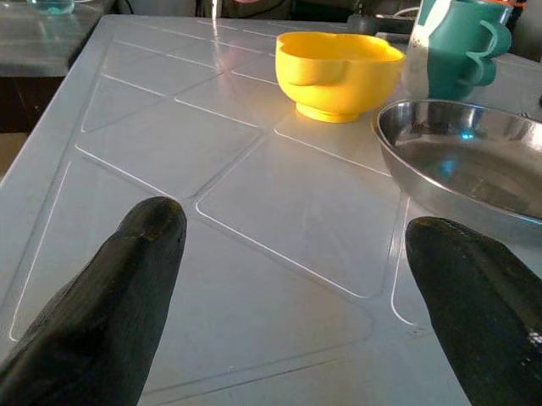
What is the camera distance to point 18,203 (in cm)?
17.5

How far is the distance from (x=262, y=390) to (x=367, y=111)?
232 millimetres

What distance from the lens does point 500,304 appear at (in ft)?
0.207

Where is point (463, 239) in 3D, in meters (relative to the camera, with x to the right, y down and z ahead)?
(0.044, 0.008, 0.080)

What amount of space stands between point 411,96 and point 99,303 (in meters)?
0.382

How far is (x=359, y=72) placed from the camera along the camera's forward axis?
0.249m

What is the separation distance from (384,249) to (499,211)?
0.055 meters

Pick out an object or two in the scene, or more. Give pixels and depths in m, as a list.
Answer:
- plate (465,161): 0.251 m
- bowl (339,73): 0.247 m

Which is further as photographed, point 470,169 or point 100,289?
point 470,169

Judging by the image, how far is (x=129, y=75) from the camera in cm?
35.1

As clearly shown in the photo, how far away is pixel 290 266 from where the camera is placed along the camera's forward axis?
156mm

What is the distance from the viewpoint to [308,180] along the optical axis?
21.7 cm

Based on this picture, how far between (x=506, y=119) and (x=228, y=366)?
0.276 metres

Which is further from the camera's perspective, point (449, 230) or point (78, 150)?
point (78, 150)

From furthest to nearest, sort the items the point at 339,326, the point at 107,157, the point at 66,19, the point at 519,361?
the point at 66,19 > the point at 107,157 > the point at 339,326 > the point at 519,361

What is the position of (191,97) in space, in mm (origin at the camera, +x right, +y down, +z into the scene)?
(-75, -97, 316)

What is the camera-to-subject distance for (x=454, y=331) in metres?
0.075

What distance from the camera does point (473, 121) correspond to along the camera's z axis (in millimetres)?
274
